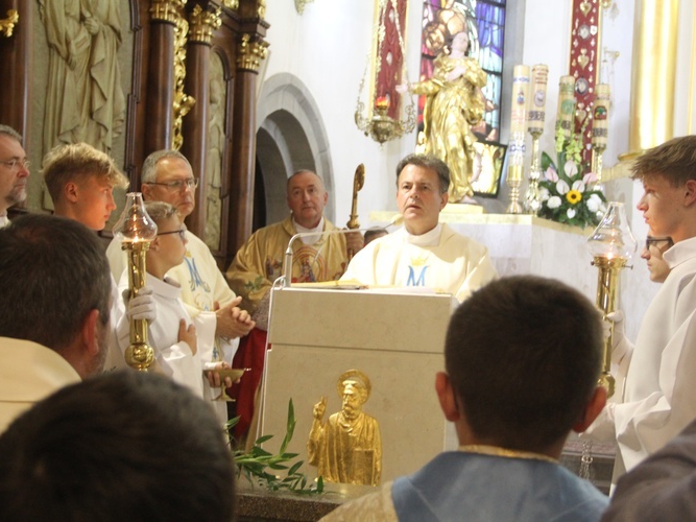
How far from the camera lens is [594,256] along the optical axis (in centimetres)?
341

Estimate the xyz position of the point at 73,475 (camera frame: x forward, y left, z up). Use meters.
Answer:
(0.86, 0.21, -0.17)

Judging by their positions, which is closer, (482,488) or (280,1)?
(482,488)

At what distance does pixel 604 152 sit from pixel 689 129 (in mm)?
1157

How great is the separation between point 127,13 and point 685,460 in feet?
20.2

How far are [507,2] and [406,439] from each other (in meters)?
12.0

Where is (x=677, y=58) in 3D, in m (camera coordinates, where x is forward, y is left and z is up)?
(13.00, -3.90, 2.39)

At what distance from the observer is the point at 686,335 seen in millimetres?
3067

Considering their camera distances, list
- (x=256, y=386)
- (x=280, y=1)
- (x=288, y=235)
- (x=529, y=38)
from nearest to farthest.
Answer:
(x=256, y=386) → (x=288, y=235) → (x=280, y=1) → (x=529, y=38)

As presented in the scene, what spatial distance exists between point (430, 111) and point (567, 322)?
9556 millimetres

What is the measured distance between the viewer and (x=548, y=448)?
1579 mm

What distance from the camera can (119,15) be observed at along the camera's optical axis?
656 cm

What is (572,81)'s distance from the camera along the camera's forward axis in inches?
522

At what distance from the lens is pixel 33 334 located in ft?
6.38

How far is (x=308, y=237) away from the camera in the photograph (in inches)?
268

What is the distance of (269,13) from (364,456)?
6741 millimetres

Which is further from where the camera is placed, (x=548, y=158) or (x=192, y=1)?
(x=548, y=158)

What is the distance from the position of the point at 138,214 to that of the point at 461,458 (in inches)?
74.7

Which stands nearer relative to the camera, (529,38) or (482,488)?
(482,488)

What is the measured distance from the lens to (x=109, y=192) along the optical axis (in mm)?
4240

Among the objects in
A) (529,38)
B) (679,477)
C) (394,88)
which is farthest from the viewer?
(529,38)

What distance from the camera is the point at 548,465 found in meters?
1.56

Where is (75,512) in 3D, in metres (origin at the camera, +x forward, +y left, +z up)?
(0.85, 0.21, -0.19)
